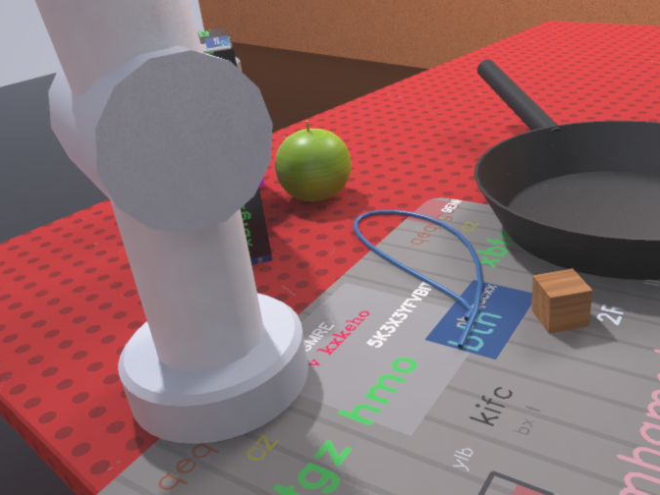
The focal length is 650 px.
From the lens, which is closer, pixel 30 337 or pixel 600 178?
pixel 30 337

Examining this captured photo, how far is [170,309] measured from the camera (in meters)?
0.348

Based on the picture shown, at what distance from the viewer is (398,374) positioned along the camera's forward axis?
39.6 centimetres

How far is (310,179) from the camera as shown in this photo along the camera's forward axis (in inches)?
23.45

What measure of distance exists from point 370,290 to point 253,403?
0.506 feet

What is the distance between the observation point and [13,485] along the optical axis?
3.990 feet

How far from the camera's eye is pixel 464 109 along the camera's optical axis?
32.89 inches

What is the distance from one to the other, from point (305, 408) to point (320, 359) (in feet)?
0.144

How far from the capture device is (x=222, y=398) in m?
0.349

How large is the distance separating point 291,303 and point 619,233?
26.3 cm

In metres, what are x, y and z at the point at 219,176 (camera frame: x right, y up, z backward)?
(-0.052, 0.033, -0.309)

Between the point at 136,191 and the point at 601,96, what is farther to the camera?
the point at 601,96

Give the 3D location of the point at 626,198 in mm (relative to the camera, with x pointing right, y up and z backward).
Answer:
(256, 42, -555)

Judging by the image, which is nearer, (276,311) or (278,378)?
(278,378)

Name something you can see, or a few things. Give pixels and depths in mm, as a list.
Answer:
- pan [631, 192]: 565 mm
- cube [561, 301]: 402 mm

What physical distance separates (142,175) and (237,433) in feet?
0.507

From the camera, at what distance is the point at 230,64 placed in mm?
293

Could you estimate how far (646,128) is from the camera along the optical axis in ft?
1.958
